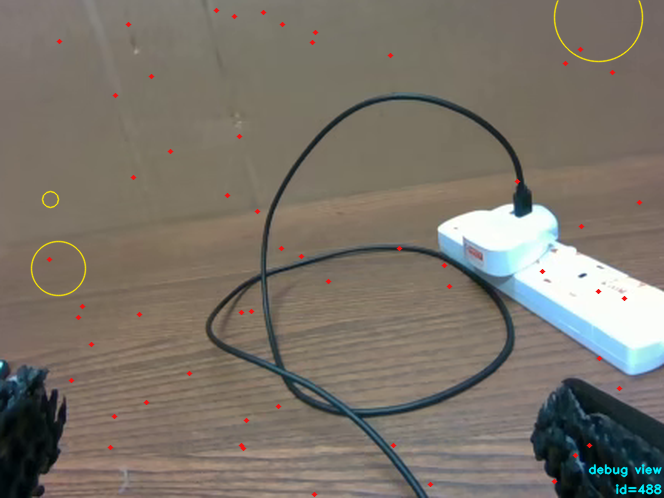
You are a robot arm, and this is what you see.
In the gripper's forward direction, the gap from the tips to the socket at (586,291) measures twenty-three centimetres.
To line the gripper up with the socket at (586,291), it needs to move nineteen centimetres to the right.
